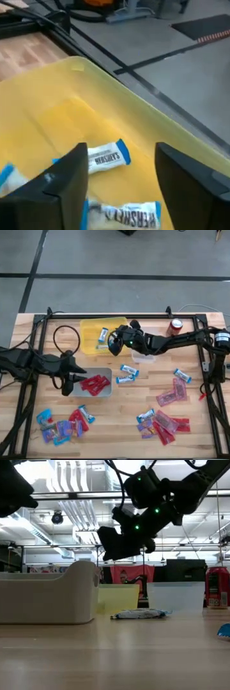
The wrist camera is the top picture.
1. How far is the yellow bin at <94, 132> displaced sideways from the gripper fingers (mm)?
left: 28
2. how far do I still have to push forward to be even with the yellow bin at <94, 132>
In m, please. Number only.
0.172
